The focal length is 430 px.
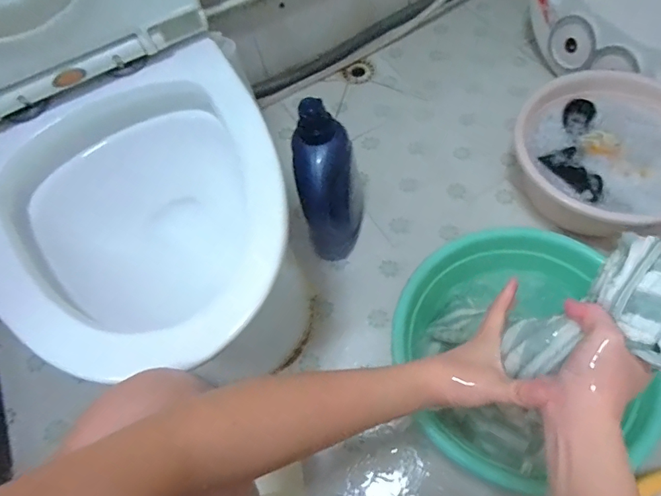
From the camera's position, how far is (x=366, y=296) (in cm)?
83.2

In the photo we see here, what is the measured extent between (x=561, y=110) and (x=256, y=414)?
851 mm

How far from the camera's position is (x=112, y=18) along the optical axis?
60.0cm

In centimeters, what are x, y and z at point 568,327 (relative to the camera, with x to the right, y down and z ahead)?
(19.8, 6.6, 34.5)

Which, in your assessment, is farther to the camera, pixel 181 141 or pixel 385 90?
pixel 385 90

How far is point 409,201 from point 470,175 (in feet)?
0.487

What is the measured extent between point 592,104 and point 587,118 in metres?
0.039

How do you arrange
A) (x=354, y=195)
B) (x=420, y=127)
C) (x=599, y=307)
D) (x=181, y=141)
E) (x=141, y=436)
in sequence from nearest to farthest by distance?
(x=141, y=436) < (x=599, y=307) < (x=181, y=141) < (x=354, y=195) < (x=420, y=127)

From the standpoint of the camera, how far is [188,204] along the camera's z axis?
70.6 centimetres

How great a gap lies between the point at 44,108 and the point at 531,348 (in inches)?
25.74

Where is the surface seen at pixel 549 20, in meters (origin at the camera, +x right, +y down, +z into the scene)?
(0.505, -0.521, 0.958)

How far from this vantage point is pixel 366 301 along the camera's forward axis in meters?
0.826

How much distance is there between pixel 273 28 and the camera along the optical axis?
1042mm

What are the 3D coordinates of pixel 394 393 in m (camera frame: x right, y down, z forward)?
(0.057, 0.127, 0.373)

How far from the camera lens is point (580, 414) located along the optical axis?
0.294 metres

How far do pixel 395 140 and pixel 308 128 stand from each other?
1.155ft

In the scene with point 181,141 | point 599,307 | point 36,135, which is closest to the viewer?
point 599,307

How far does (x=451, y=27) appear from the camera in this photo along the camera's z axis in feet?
3.787

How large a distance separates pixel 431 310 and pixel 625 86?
61.2cm

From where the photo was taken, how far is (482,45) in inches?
44.02

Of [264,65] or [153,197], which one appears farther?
[264,65]

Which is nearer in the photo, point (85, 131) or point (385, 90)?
point (85, 131)

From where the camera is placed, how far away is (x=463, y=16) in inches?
45.43
